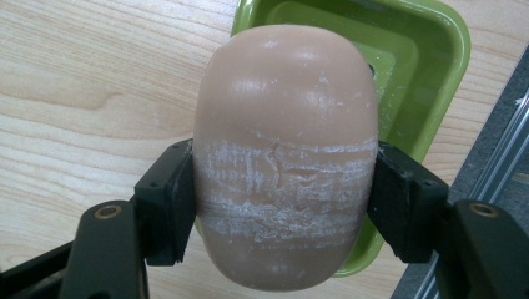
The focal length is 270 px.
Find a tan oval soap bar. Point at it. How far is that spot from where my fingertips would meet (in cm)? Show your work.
Where the fingertips would meet: pixel (285, 165), depth: about 11.2 cm
Tan oval soap bar: pixel (285, 143), depth: about 7.1 cm
Ahead = object depth - fingertip depth = 7.1 - 11.2 = -4.1 cm
Right of the fingertips: about -0.3 cm
Down from the fingertips: about -0.8 cm
Total distance = sqrt(ahead^2 + right^2 + down^2) = sqrt((-4.1)^2 + (-0.3)^2 + (-0.8)^2) = 4.2 cm
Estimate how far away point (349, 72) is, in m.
0.072
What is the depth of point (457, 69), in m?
0.108
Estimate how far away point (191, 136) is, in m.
0.153
